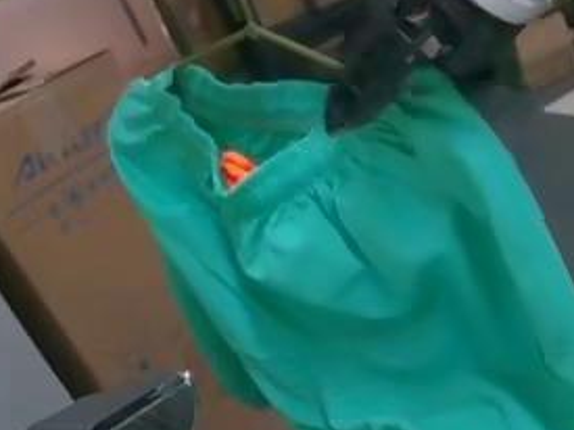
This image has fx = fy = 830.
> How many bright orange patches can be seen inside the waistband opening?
There is one bright orange patch.
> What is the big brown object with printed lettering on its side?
It is a cardboard box.
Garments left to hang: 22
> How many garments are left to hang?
22 garments
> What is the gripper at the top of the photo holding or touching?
It is touching the waistband of a green garment.
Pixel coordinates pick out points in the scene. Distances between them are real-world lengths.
> Between the spot at pixel (504, 401) and the spot at pixel (9, 105), how far is it?
878 millimetres
